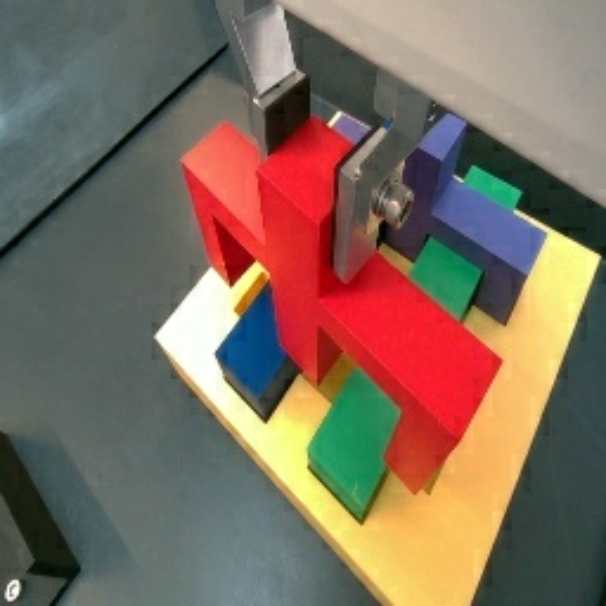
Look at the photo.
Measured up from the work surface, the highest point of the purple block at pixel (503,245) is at 9.6 cm.
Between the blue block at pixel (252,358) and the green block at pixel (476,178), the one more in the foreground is the blue block.
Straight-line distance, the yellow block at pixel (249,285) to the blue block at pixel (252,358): 6.7 cm.
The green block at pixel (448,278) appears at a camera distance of 23.3 cm.
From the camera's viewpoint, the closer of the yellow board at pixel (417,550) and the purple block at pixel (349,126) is the yellow board.
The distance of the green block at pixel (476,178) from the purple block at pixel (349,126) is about 9.8 cm.
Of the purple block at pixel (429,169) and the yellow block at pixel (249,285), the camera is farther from the yellow block.
